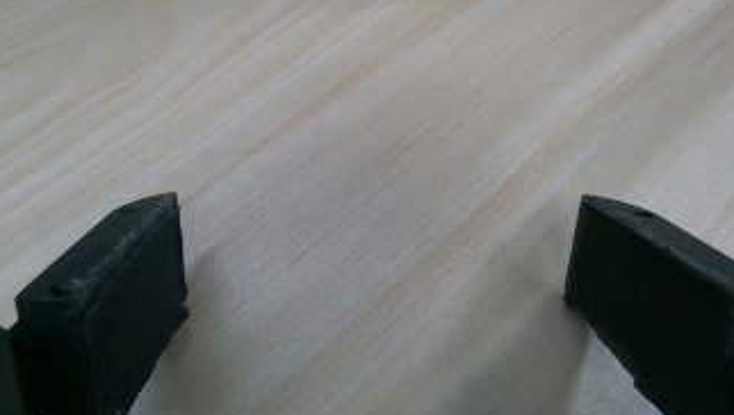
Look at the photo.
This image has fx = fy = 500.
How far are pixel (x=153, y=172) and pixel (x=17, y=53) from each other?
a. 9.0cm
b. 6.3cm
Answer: b
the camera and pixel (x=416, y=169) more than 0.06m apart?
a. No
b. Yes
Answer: b
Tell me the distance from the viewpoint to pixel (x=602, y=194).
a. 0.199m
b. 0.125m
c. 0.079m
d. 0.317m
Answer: b
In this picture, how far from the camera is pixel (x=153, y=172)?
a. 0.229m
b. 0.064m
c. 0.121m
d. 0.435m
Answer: c
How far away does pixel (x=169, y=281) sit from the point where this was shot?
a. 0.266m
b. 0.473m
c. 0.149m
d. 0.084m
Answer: d
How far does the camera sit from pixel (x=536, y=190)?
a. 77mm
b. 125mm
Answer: b
